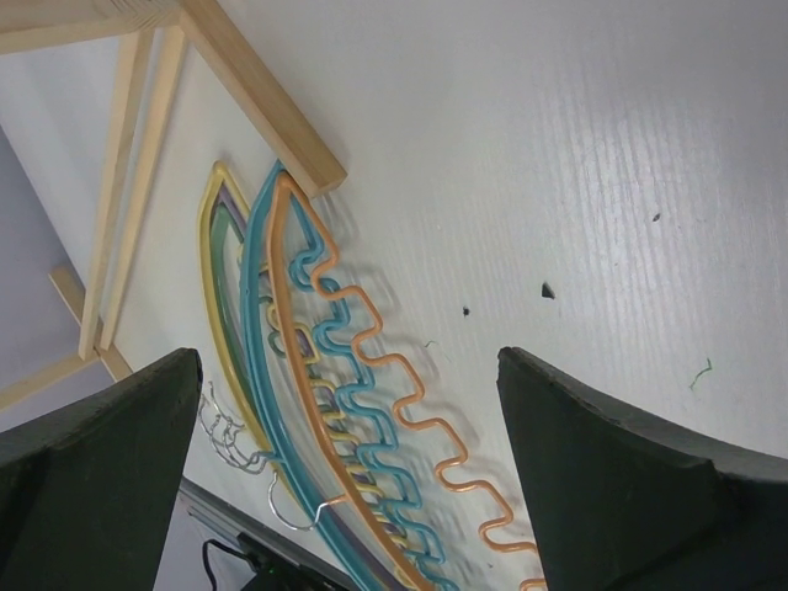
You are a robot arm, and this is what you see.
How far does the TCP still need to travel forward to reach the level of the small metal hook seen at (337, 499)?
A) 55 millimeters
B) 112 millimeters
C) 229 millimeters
A) 55 millimeters
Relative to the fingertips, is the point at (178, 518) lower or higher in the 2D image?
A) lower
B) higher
A) lower
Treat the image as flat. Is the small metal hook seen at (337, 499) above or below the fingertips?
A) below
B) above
A) below
